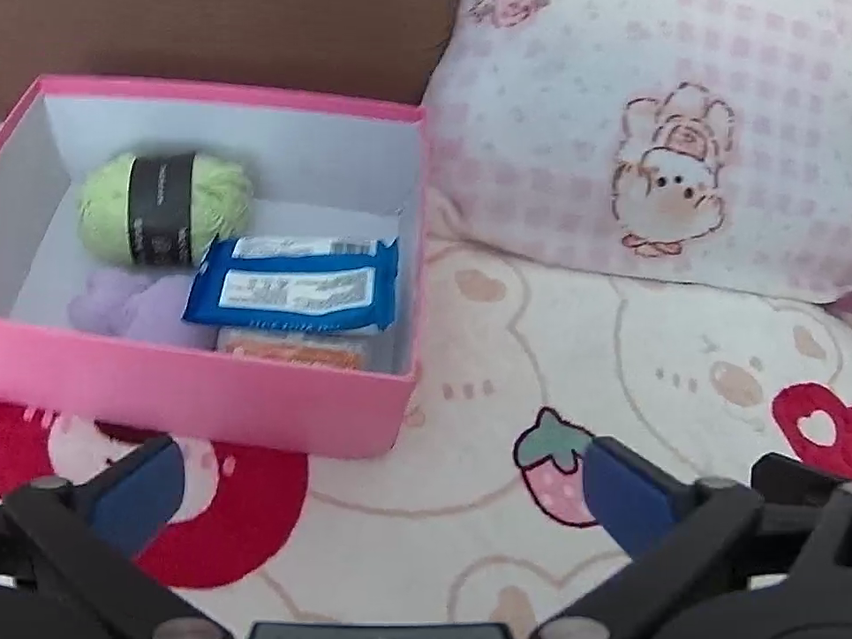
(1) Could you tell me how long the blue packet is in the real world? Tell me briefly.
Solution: 12.1 cm, roughly.
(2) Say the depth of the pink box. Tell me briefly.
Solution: Its depth is about 47.1 cm.
